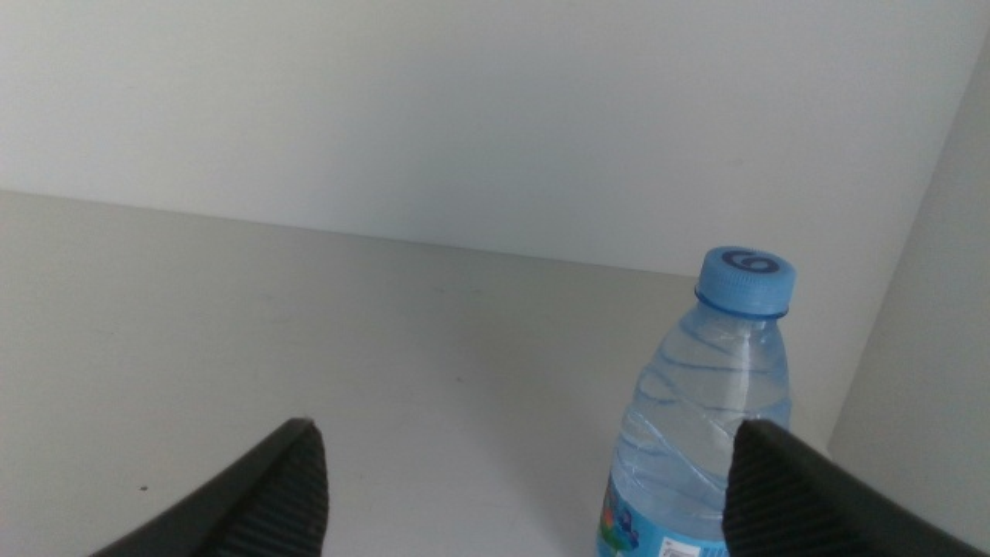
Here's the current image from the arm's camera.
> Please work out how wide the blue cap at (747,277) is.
3.0 cm.
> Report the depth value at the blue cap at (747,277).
23.2 cm.
